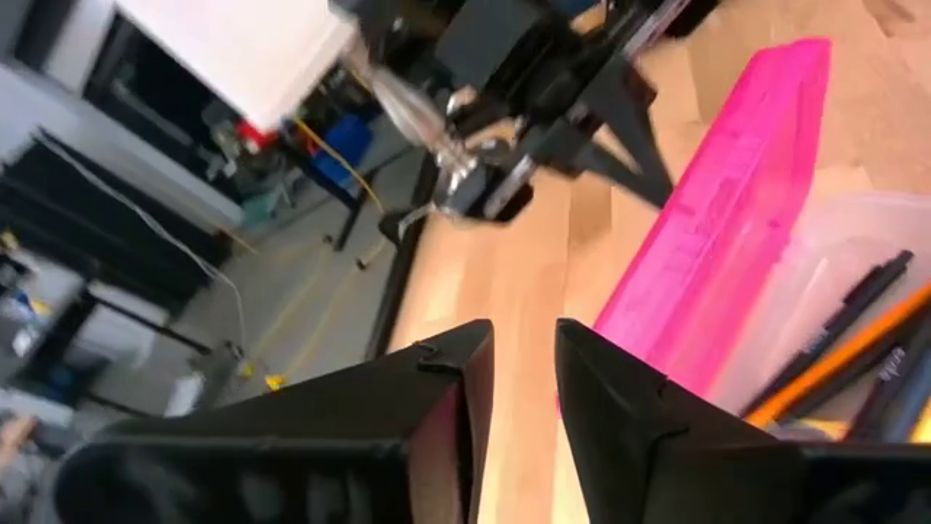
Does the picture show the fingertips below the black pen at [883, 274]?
yes
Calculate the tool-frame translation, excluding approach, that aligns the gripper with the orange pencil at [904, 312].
9.2 in to the right, then 2.3 in down
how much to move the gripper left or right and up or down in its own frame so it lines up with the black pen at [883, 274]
9.3 in to the right, then 1.7 in down
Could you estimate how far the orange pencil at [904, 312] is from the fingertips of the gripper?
11.0 in
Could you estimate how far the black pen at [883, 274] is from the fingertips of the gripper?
11.5 in
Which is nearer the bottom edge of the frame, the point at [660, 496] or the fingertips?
the point at [660, 496]
